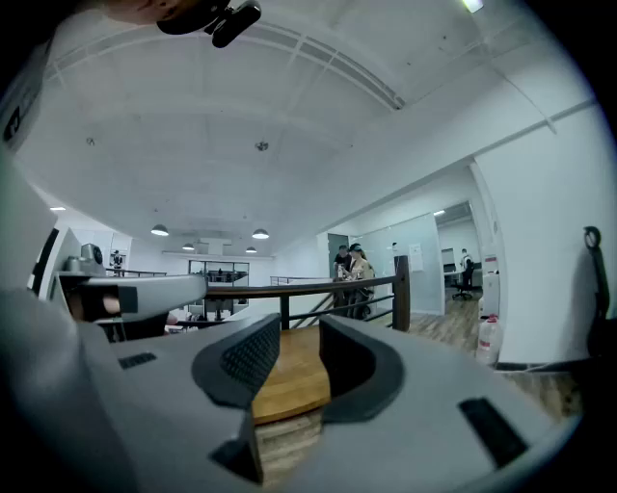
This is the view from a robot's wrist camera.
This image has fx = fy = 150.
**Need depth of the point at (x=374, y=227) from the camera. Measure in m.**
From the viewpoint of this photo, the point at (x=374, y=227) is 4.20 m away.

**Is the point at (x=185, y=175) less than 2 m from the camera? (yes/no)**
No

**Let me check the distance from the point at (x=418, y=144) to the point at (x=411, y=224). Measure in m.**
Going straight from the point at (x=418, y=144) to the point at (x=411, y=224) covers 2.38 m.

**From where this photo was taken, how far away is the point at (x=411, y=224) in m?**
Seen from the camera, the point at (x=411, y=224) lies at a depth of 3.25 m.

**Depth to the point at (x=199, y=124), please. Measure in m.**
In camera coordinates, the point at (x=199, y=124) has a depth of 1.77 m.

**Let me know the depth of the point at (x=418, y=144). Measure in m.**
The point at (x=418, y=144) has a depth from the camera of 1.39 m.

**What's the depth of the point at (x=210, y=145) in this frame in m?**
The depth of the point at (x=210, y=145) is 2.26 m.

